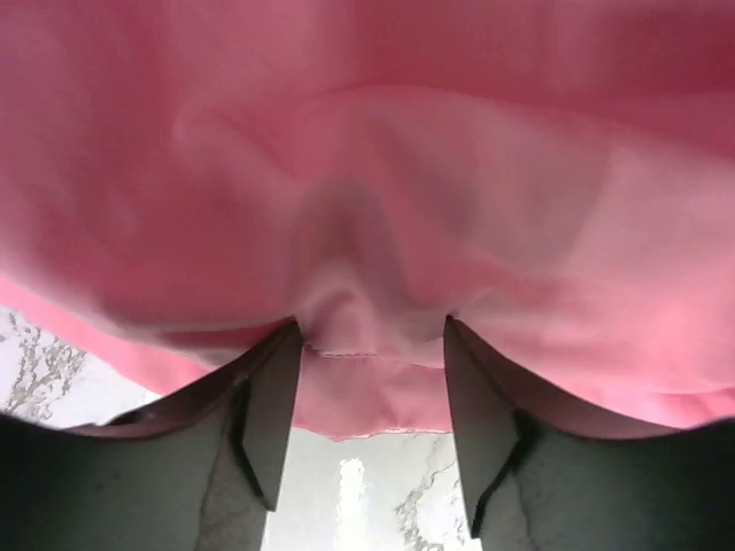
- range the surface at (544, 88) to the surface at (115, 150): 11.7 cm
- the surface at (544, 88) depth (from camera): 12.5 cm
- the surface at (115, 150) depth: 11.5 cm
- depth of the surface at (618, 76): 12.5 cm
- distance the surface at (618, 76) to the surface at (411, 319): 9.2 cm
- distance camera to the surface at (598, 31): 11.9 cm
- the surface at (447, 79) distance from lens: 12.2 cm
